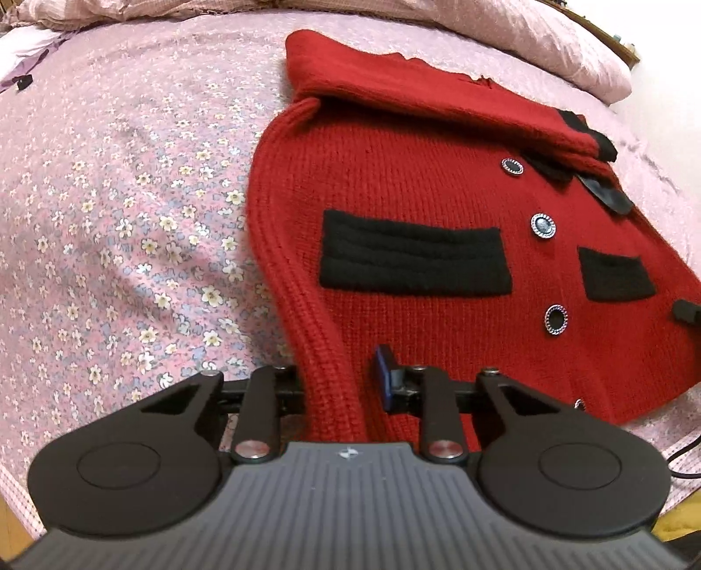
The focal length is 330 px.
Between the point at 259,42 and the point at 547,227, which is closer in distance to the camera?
the point at 547,227

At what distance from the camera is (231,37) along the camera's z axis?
34.5cm

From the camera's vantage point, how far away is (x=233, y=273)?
162 mm

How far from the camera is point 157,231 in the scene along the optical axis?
15.6 centimetres

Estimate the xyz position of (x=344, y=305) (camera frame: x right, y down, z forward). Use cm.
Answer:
(-0.3, 1.5, 16.5)

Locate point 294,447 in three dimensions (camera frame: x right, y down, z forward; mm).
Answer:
(-12, 36, 61)

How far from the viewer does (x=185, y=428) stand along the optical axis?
0.06 m

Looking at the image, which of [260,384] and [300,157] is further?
[300,157]

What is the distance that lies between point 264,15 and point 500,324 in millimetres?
618

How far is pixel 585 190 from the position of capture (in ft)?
0.92

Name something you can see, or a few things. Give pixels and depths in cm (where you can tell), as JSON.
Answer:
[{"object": "black cable", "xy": [685, 475]}, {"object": "red knit cardigan", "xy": [429, 184], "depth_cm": 21.2}, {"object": "floral bedspread", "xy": [109, 228], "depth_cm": 15.0}]

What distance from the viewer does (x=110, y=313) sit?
0.454ft

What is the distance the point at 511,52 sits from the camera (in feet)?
1.97

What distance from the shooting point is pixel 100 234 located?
148mm

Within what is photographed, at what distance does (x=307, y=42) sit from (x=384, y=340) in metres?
0.29

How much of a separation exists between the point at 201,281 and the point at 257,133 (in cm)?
12.7

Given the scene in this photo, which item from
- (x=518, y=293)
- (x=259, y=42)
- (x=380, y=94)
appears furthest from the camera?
(x=259, y=42)

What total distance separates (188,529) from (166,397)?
0.05m
